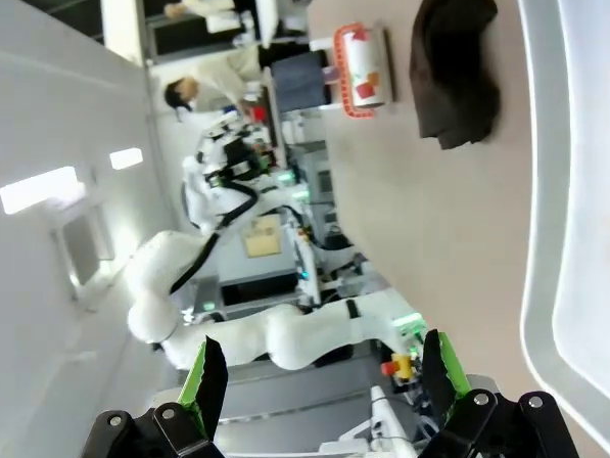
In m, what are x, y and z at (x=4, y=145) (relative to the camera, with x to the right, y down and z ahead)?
(-1.893, -0.530, 1.769)

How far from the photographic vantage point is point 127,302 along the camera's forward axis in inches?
131.57

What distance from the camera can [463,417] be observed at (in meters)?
0.09

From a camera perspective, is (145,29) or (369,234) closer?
(369,234)

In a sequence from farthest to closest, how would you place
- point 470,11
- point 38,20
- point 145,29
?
1. point 145,29
2. point 38,20
3. point 470,11

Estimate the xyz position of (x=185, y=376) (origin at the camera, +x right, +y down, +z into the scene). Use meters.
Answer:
(-1.493, 1.834, 4.261)

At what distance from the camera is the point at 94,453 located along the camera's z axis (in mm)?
71

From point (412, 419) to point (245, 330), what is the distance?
54.1 centimetres

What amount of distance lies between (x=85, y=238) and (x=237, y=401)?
2.27 m

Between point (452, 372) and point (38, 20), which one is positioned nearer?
point (452, 372)

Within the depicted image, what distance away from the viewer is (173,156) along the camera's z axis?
5.66 meters

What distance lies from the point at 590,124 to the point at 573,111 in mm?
16

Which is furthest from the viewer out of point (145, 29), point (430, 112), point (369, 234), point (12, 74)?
point (145, 29)

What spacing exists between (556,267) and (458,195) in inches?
6.56

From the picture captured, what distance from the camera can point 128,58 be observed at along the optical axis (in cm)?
481.9

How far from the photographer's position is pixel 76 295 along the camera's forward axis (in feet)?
7.95

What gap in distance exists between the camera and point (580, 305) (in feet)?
0.71

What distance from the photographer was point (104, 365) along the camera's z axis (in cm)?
257.1

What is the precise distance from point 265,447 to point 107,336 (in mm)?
1790

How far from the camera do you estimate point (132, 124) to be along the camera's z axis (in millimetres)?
4476

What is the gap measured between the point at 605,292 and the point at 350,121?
1.973 feet

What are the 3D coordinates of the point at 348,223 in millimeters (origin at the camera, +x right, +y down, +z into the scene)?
(107, -14, 911)
